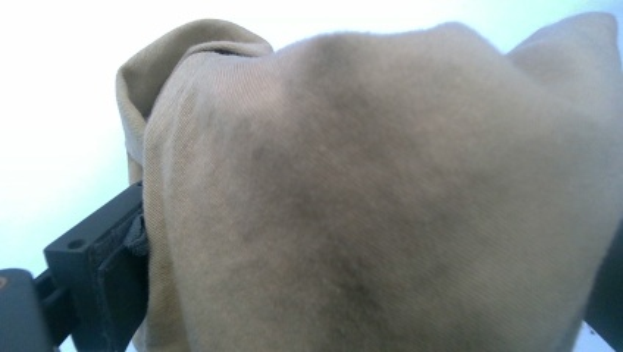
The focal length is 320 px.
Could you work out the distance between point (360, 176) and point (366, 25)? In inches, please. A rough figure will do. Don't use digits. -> Eight inches
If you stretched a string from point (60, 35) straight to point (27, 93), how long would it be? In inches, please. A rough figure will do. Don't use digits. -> Two inches
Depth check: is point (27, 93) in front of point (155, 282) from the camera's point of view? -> No
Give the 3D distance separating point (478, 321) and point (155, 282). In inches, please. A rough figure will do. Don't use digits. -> Three inches
